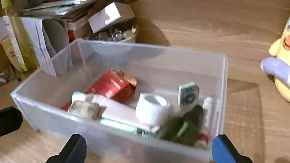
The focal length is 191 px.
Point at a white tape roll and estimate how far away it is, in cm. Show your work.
Location: (153, 106)
Opposite edges: (137, 104), (168, 114)
Span in pixels = √((168 - 137)² + (114 - 104)²) = 33 px
True span ≈ 3.9 cm
Distance = focal length × true span / span in pixels = 191 × 3.9 / 33 = 22.6 cm
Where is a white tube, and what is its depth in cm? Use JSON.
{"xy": [118, 110], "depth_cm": 24.6}
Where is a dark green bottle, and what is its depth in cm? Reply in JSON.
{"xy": [182, 127], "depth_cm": 21.7}
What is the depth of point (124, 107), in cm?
25.0
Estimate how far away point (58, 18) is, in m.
0.309
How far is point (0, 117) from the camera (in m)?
0.106
